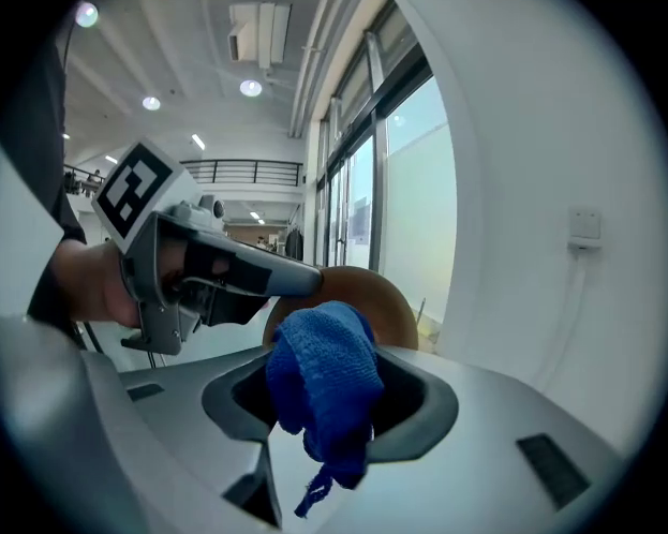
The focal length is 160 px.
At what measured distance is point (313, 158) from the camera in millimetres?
3535

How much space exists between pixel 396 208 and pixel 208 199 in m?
1.358

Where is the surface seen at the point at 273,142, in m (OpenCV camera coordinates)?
(-1.807, -3.808, 3.987)

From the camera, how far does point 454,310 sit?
1.503 ft

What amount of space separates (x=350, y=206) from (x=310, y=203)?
2020 mm

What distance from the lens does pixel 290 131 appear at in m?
3.986

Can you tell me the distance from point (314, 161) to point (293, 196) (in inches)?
49.51

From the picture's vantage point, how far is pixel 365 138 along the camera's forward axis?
1570 millimetres

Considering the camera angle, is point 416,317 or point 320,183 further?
point 320,183

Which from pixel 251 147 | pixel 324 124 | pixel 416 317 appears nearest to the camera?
pixel 416 317

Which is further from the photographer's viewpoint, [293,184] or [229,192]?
[293,184]

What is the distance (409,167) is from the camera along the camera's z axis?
1.051m

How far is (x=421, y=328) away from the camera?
97.5cm

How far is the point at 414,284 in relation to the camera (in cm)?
107.2

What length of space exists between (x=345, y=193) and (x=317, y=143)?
8.656 ft

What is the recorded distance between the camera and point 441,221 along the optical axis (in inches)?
33.16

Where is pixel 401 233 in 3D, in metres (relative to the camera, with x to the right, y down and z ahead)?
(0.530, -0.264, 1.199)

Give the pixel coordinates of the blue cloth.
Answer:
[325,370]
